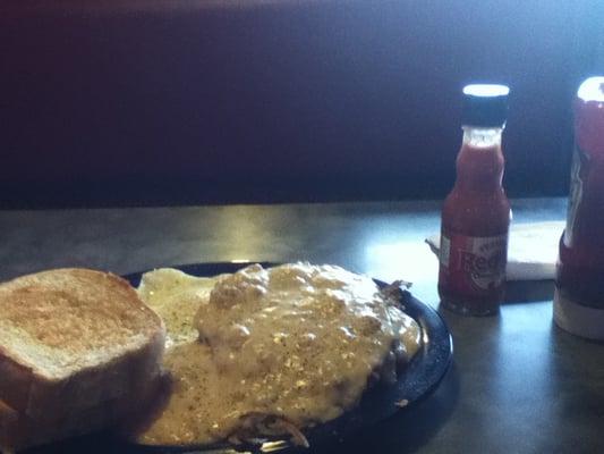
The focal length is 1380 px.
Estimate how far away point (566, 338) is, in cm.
86.9
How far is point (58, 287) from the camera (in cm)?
82.5
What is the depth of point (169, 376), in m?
0.786
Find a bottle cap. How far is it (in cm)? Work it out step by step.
Position in the image: (485, 106)
Endpoints: (461, 114), (509, 93)
Apparent span = √((509 − 461)² + (114 − 93)²) = 52 px
Actual span ≈ 3.1 cm
Distance from the camera = focal length × actual span / apparent span = 1380 × 3.1 / 52 = 82.3 cm
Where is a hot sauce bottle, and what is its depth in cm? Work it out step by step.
Position in the image: (477, 209)
Endpoints: (468, 313), (486, 84)
Apparent span = √((486 − 468)² + (313 − 84)²) = 230 px
Actual span ≈ 14.4 cm
Distance from the camera = focal length × actual span / apparent span = 1380 × 14.4 / 230 = 86.4 cm
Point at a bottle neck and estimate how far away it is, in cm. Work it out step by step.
Position in the image: (481, 160)
Endpoints: (477, 192), (483, 127)
Apparent span = √((483 − 477)² + (192 − 127)²) = 65 px
Actual span ≈ 4.1 cm
Distance from the camera = focal length × actual span / apparent span = 1380 × 4.1 / 65 = 87.0 cm
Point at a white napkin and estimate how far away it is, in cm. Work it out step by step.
Position in the image: (527, 250)
Endpoints: (432, 250), (556, 250)
Apparent span = 556 − 432 = 124 px
Actual span ≈ 8.7 cm
Distance from the camera = focal length × actual span / apparent span = 1380 × 8.7 / 124 = 96.8 cm
